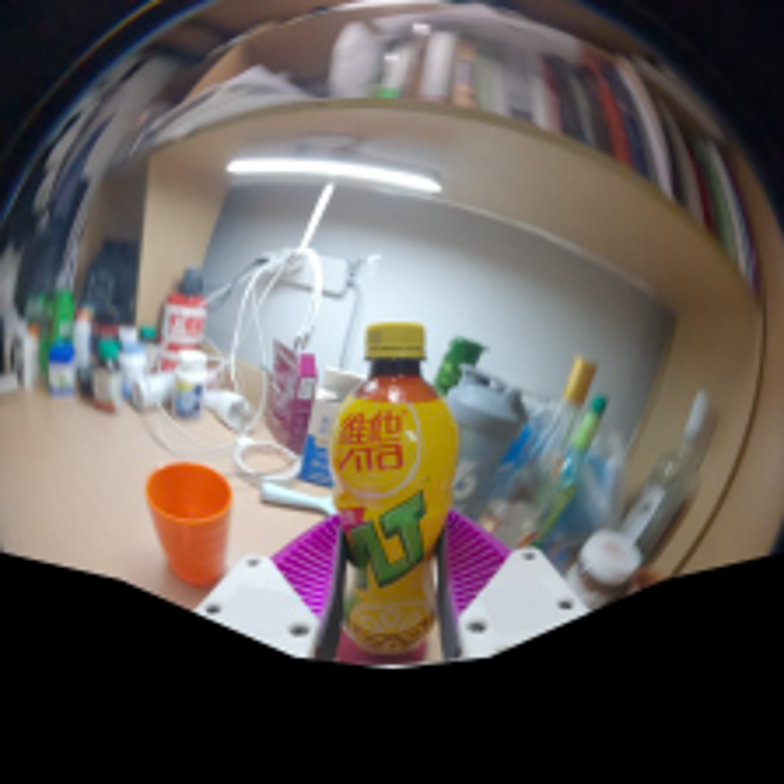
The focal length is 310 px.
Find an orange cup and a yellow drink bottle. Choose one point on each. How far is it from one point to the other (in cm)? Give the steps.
Orange cup: at (190, 502), depth ≈ 21.3 cm
Yellow drink bottle: at (393, 449), depth ≈ 10.2 cm
Offset across the image ≈ 19.7 cm
Depth offset = 21.3 − 10.2 = 11.1 cm
Total distance = √(offset across the image² + depth offset²) = √(19.7² + 11.1²) = 22.6 cm
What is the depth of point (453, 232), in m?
0.54
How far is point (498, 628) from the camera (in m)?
0.06
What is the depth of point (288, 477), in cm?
37.6
